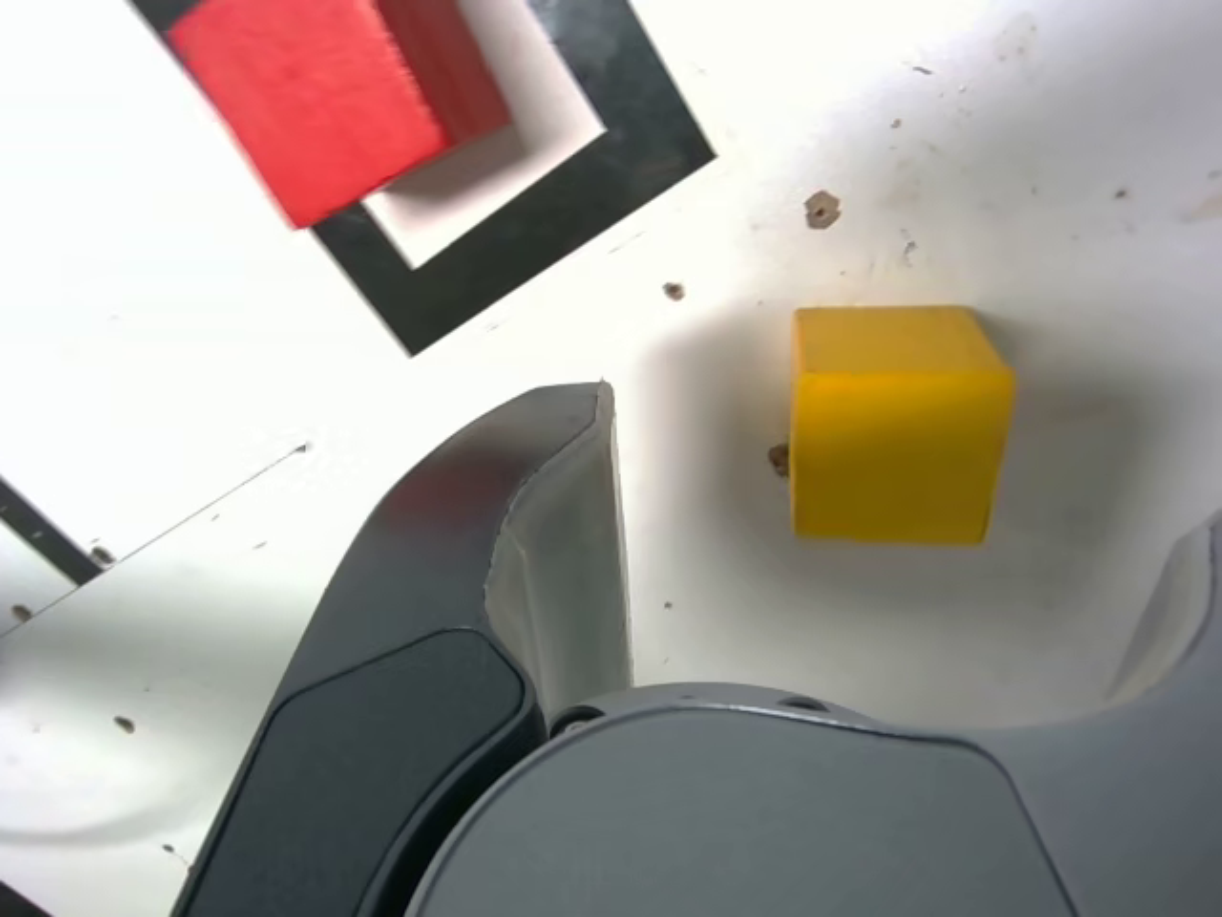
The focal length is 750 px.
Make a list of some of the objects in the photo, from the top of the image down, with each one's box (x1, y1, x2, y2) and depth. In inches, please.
- red cube: [168, 0, 510, 227]; 5.4 in
- yellow cube: [790, 306, 1016, 544]; 5.5 in

